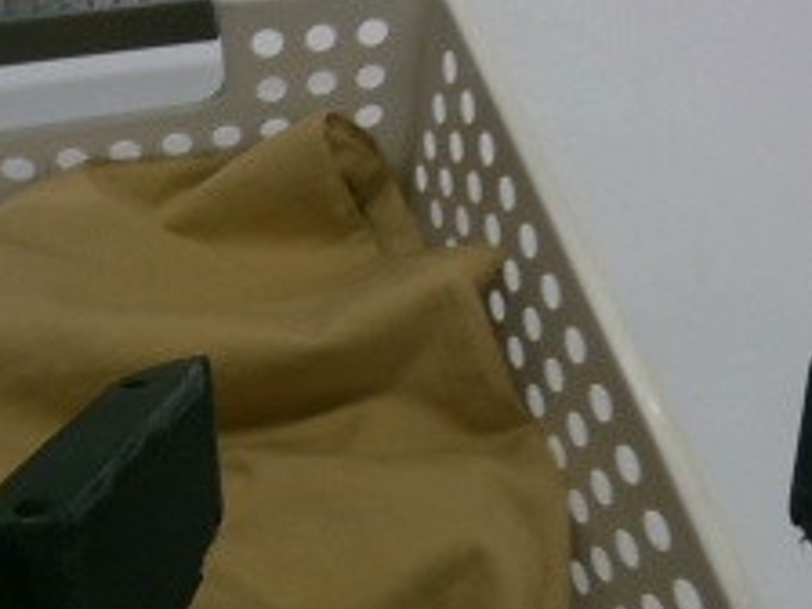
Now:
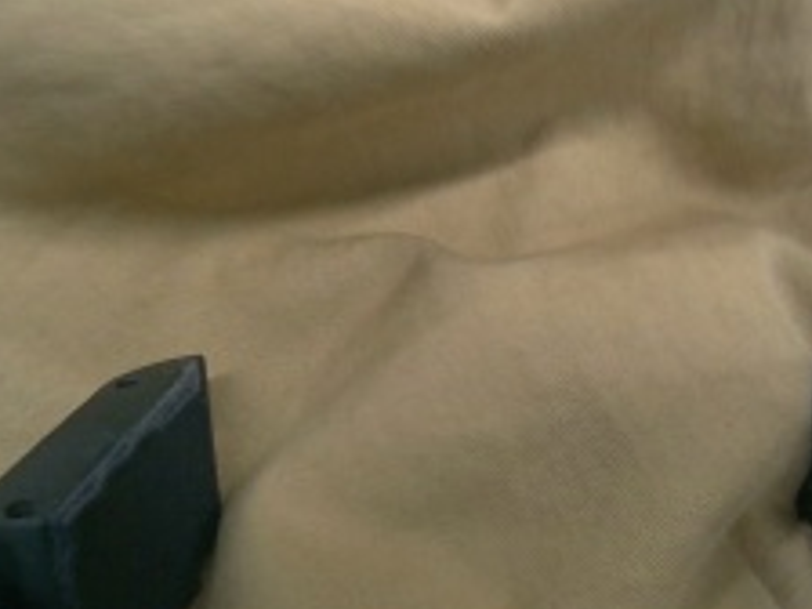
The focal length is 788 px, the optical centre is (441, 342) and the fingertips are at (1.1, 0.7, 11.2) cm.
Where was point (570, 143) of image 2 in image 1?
[369, 402]
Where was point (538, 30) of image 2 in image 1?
[337, 347]
